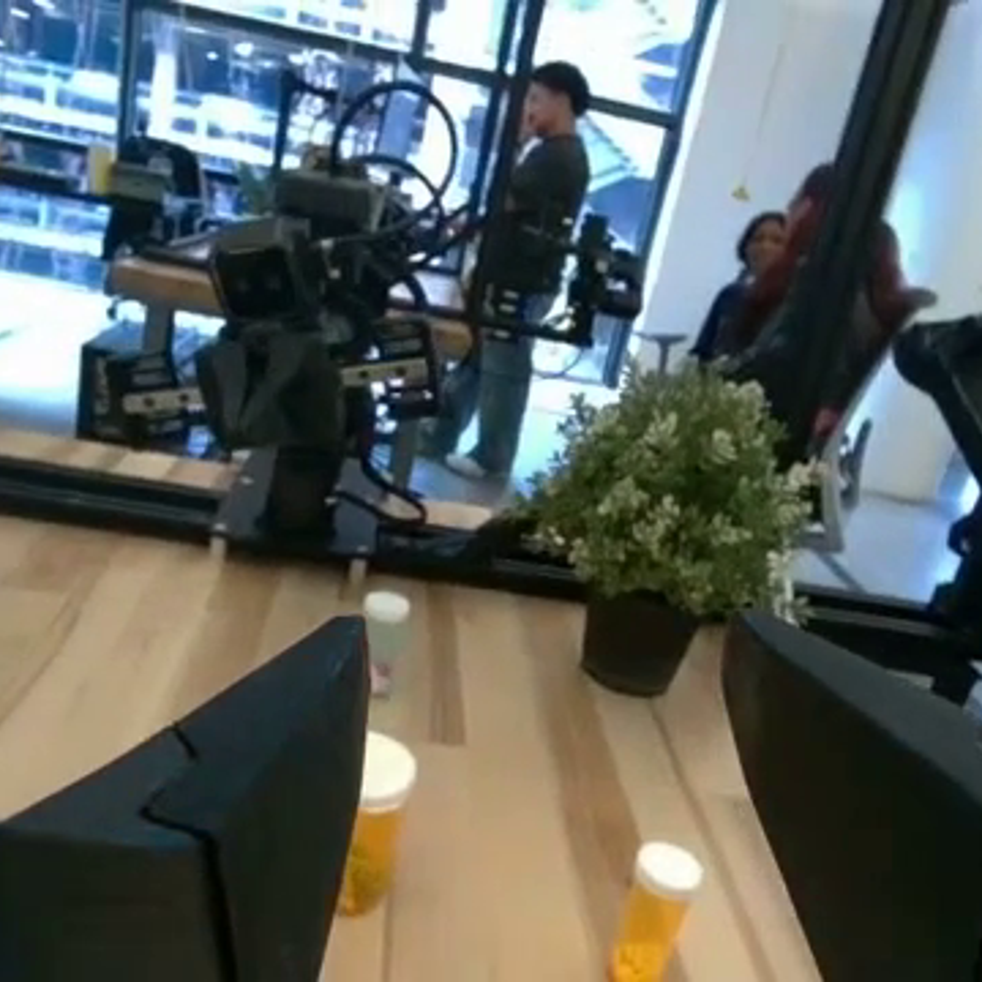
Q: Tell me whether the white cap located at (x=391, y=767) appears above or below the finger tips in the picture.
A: below
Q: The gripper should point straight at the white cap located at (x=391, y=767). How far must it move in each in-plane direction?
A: 0.042m left; 0.180m down
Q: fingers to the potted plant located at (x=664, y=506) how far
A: 0.410m
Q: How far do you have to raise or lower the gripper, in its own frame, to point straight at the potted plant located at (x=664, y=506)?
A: 0.121m down
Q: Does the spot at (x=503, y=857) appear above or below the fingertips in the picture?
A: below
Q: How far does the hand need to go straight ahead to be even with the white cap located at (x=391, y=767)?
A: 0.217m
